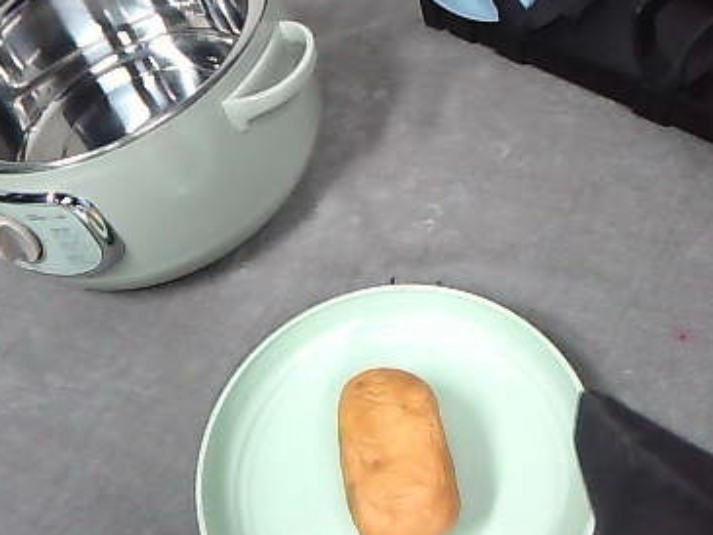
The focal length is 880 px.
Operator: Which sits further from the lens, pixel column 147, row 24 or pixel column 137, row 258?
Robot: pixel column 147, row 24
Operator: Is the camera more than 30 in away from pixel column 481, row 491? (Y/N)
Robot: N
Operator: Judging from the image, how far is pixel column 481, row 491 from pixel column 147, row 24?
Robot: about 15.4 in
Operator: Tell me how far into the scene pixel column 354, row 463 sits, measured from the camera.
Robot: about 16.5 in
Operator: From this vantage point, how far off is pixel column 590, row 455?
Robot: about 4.9 in
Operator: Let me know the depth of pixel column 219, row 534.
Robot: about 17.7 in
